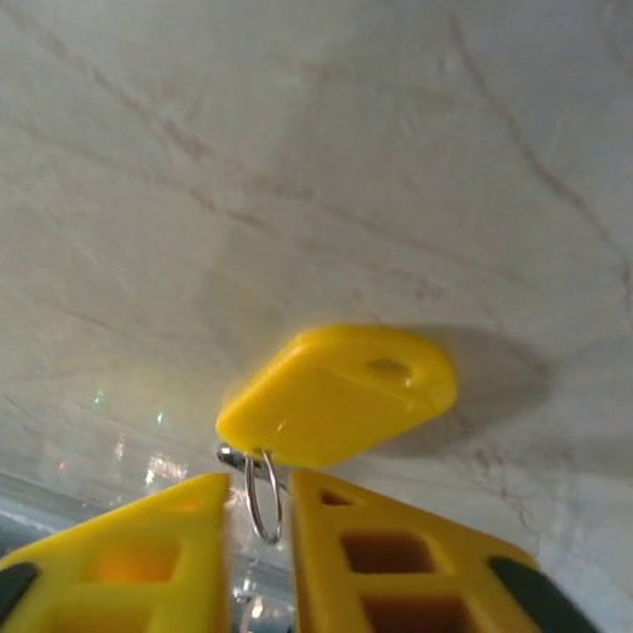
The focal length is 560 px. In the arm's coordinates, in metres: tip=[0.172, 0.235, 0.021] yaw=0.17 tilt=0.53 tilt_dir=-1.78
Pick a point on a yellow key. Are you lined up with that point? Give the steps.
Yellow key: pixel (342, 394)
Spot straight below the gripper: (269, 454)
Gap right in the picture ≈ 0.009 m
Gap up in the picture ≈ 0.028 m
Picture right, in the arm's axes = (cos(yaw), sin(yaw)) = (cos(0.17), sin(0.17)) = (0.986, 0.169)
Picture up, in the arm's axes = (-sin(yaw), cos(yaw)) = (-0.169, 0.986)
Move = gap right · picture right + gap up · picture up = 0.009 · (0.986, 0.169) + 0.028 · (-0.169, 0.986) = (0.004, 0.029) m
Target = tip + move = (0.172, 0.235) + (0.004, 0.029) = (0.176, 0.264) m
Length of the move = √(0.004² + 0.029²) = 0.029 m
Lined up (within 0.02 m)? 0.029 ≥ 0.02, so no
